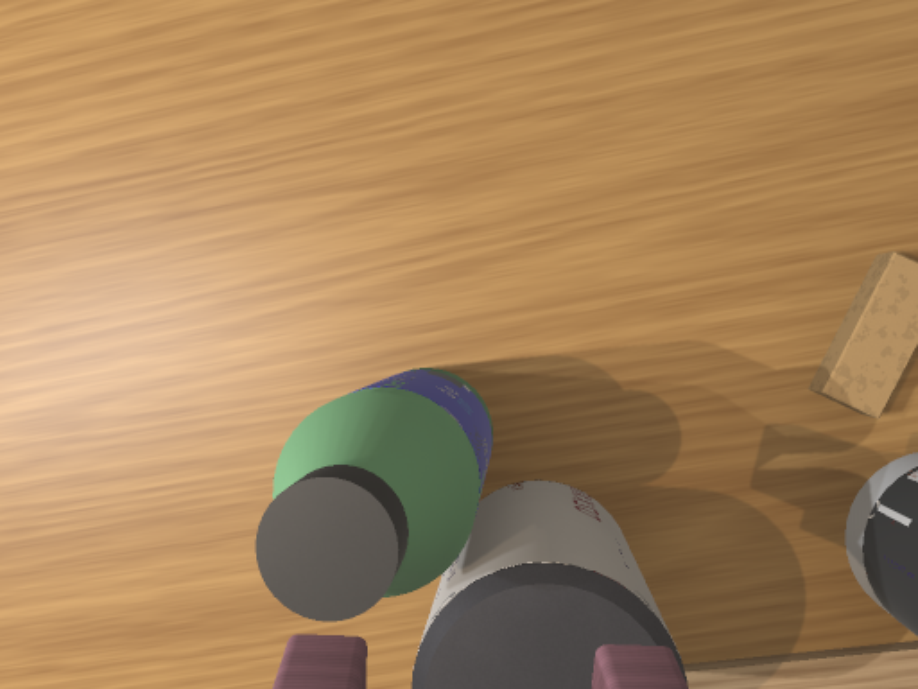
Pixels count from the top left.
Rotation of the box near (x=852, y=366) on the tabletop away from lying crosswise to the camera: 64 deg
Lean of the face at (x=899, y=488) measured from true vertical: 0 deg
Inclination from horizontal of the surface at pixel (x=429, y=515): 64 deg
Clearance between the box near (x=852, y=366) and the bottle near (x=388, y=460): 126 mm
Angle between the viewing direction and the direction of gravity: 5 deg
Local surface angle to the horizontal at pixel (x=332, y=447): 64 deg
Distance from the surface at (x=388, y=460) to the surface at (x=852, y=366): 193 mm
